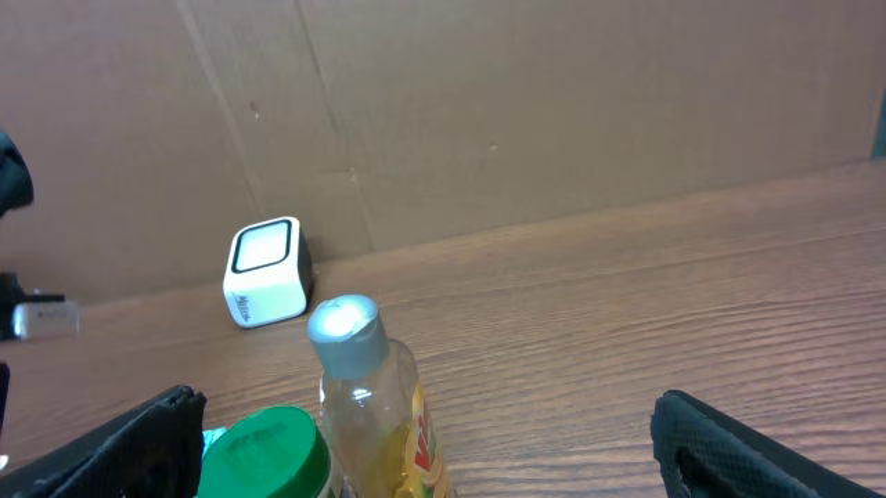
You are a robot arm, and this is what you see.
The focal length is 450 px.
1. Would the robot find the silver cap @ x=346, y=329 too wide for its fingers, which open to 1.3 cm? Yes or no?
yes
2. How must the silver cap @ x=346, y=329 translate in the camera frame (left/right, up/down, forward/back) to arrive where the green-lidded jar @ x=269, y=461 is? (Unit: centimetres) A rough figure will do. Count right and up and forward as positive.
[-5, -8, 5]
